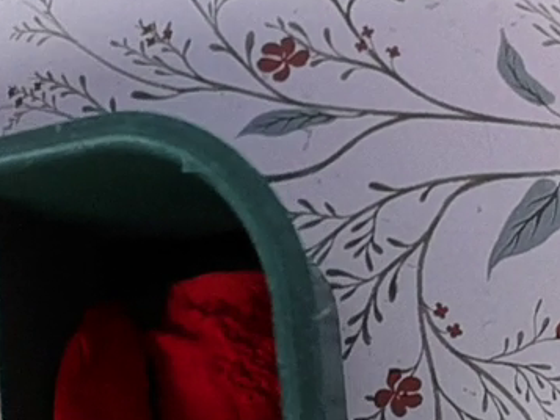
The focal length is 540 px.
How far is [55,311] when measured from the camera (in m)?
0.102

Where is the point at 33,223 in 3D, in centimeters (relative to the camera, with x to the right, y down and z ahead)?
(-4.9, 0.3, 10.0)

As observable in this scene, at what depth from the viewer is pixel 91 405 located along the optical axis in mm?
97

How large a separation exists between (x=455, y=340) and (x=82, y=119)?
111 millimetres

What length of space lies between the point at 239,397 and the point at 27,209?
56 millimetres

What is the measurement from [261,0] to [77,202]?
0.106 metres

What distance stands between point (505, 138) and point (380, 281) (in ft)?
0.180

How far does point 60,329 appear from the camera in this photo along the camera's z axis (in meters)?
0.103

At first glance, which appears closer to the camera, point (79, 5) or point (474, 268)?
point (474, 268)

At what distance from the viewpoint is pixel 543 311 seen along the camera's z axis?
13.3 centimetres

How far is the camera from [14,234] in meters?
0.095

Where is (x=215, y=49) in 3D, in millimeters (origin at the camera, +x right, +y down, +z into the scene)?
(-22, -53, 171)

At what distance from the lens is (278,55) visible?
16.5cm

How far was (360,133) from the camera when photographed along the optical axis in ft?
0.506

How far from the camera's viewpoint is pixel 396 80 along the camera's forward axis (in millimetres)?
154

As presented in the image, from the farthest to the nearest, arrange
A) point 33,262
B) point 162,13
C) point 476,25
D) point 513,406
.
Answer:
1. point 162,13
2. point 476,25
3. point 513,406
4. point 33,262

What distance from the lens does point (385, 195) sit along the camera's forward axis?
0.149 metres

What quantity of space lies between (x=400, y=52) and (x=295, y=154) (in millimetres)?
45

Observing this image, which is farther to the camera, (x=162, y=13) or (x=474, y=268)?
(x=162, y=13)

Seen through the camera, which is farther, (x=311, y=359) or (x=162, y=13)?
(x=162, y=13)

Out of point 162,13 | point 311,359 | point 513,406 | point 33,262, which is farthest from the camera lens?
point 162,13

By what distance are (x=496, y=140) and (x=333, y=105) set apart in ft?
0.162

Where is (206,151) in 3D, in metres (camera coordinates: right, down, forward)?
(-0.010, -0.008, 0.070)
